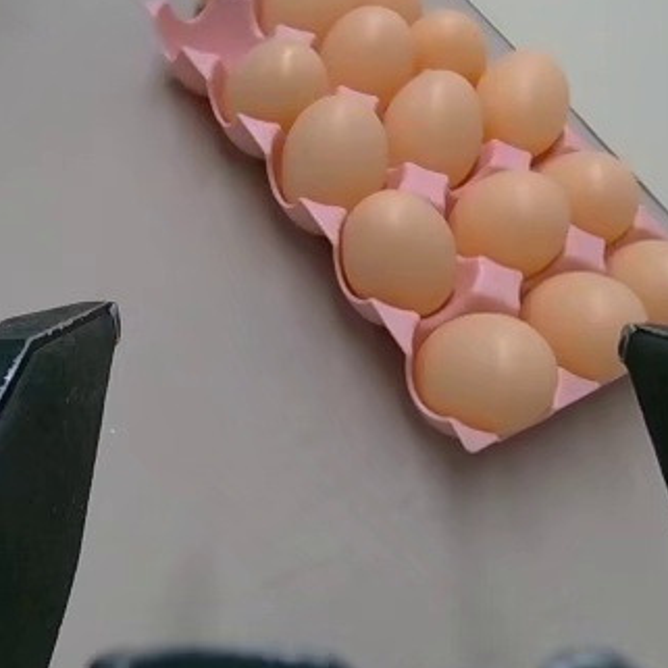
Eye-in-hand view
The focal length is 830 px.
Question: Give your best guess for how wide the egg at (483, 371) is.
Answer: 4.2 cm

